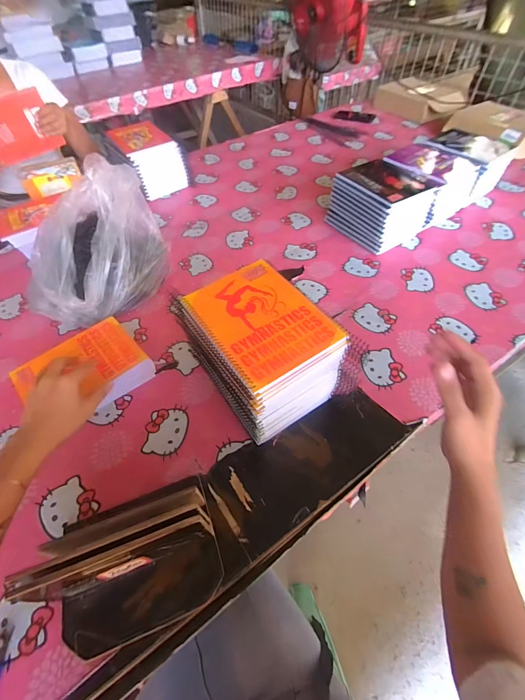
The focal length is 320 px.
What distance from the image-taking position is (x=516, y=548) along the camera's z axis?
1.311 metres

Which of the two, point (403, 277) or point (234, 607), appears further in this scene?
point (403, 277)

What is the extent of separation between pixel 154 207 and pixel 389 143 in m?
0.931

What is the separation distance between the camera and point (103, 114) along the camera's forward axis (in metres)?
1.875

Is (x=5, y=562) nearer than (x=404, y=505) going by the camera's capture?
Yes

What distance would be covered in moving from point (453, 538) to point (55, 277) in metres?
0.780

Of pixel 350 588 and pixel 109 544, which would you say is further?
pixel 350 588

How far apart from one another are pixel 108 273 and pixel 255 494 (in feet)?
1.655

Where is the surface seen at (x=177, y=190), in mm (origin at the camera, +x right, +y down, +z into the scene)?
(-283, -532, 1066)

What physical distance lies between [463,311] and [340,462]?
0.456m

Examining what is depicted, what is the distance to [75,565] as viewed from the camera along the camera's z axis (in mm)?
337

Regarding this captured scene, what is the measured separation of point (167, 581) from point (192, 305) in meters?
0.371

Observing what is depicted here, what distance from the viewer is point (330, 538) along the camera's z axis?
50.62 inches

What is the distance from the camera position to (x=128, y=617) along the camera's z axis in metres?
0.395

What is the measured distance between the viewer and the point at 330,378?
506 millimetres

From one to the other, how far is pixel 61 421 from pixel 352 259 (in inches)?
27.93

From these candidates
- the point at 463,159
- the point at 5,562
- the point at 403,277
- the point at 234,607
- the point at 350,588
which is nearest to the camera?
the point at 5,562

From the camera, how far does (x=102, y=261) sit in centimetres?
63.7

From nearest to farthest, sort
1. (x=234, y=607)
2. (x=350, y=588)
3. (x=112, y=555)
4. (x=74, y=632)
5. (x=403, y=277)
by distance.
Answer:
(x=112, y=555) → (x=74, y=632) → (x=234, y=607) → (x=403, y=277) → (x=350, y=588)

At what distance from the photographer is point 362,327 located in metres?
0.682

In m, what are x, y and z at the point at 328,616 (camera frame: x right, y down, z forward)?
(0.236, 0.954, 1.148)

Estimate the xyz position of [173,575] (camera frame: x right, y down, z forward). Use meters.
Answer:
(-0.116, 0.295, 0.420)

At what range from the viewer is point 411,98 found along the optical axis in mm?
1340
